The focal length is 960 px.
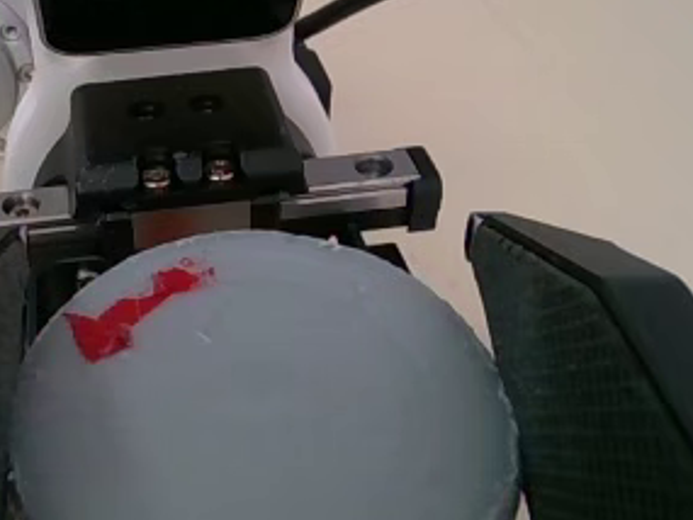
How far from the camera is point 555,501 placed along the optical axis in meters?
0.094

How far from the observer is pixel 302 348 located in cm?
9.2

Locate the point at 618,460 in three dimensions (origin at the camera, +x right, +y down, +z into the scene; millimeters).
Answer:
(20, 15, 80)

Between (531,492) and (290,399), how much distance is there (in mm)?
27

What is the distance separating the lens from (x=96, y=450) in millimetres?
83

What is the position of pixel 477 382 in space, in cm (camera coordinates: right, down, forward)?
(1.2, 1.1, 9.3)

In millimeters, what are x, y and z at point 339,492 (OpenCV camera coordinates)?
(-1, 19, 83)

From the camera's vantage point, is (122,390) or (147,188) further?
(147,188)

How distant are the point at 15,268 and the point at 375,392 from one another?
0.126 feet

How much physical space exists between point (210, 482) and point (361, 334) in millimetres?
21

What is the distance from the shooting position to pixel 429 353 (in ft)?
0.307

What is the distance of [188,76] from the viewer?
6.31 inches

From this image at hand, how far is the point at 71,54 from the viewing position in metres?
0.149

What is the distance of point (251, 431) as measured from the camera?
3.39 inches

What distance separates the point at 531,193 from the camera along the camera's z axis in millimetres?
411

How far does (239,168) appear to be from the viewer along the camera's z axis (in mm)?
149

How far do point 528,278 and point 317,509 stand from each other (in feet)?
0.105

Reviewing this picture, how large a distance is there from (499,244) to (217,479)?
4.1 cm

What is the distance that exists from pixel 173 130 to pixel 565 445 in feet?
0.279

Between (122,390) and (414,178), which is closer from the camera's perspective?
(122,390)
